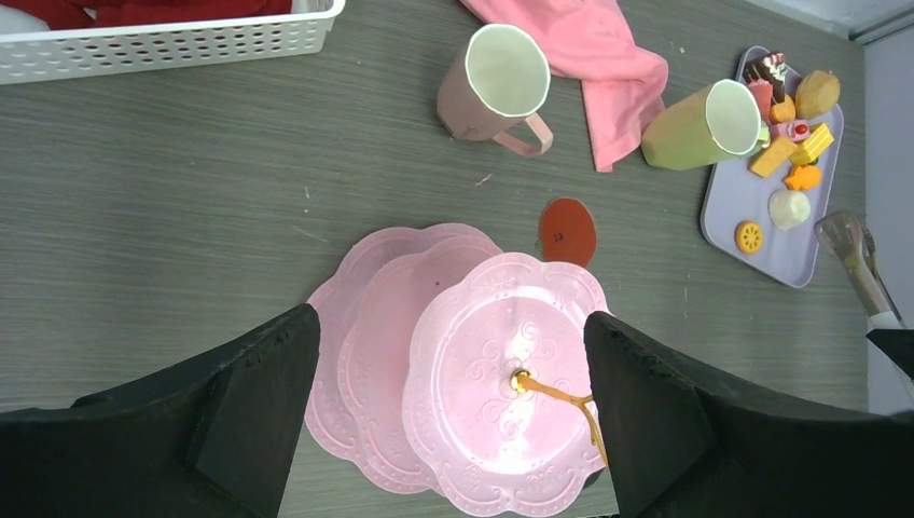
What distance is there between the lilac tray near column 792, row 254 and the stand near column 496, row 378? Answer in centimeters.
61.5 cm
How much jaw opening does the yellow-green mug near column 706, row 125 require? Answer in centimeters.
7.7 cm
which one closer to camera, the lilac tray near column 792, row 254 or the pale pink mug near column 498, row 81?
the pale pink mug
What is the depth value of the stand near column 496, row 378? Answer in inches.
11.0 in
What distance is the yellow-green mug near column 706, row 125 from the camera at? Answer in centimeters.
48.2 cm
